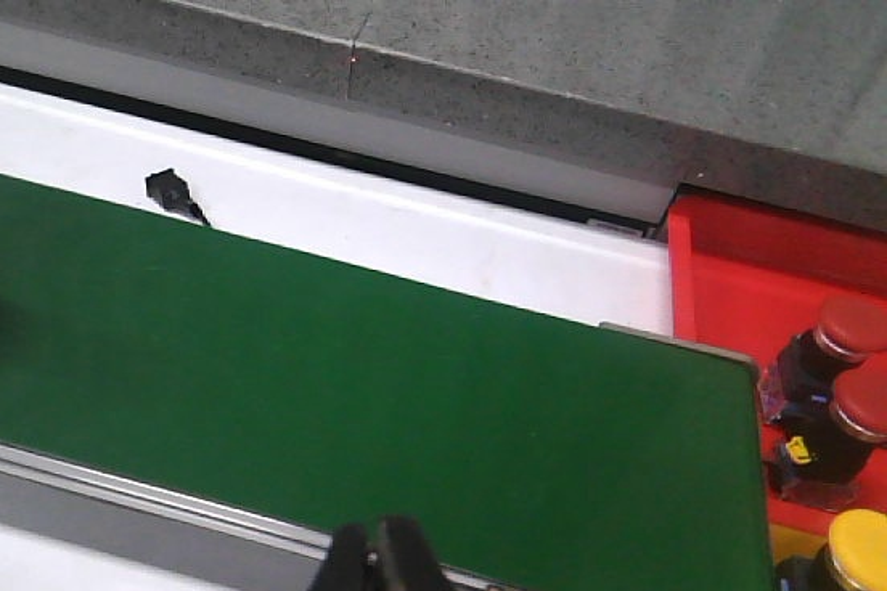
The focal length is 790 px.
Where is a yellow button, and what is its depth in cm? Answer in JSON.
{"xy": [860, 529], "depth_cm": 31.8}
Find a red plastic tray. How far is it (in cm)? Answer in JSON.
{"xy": [756, 269], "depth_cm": 53.3}
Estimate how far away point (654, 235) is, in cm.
54.7
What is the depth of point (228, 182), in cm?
53.5
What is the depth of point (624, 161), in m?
0.496
